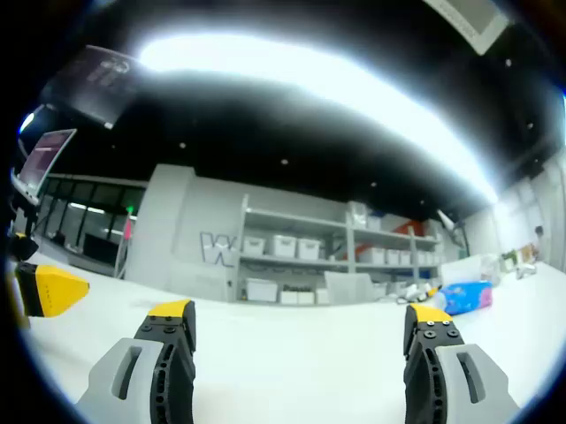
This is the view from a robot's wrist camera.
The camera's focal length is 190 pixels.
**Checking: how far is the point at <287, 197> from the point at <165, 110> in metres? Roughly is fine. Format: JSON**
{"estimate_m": 2.4}

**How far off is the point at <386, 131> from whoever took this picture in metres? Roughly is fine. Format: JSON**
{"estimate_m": 2.0}

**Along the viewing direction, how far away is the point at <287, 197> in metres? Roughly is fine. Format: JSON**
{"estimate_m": 3.3}

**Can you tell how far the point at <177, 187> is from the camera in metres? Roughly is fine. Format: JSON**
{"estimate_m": 2.5}

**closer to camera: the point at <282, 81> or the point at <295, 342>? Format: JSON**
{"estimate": "point at <295, 342>"}

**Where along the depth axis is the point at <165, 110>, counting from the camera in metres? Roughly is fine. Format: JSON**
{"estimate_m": 1.6}

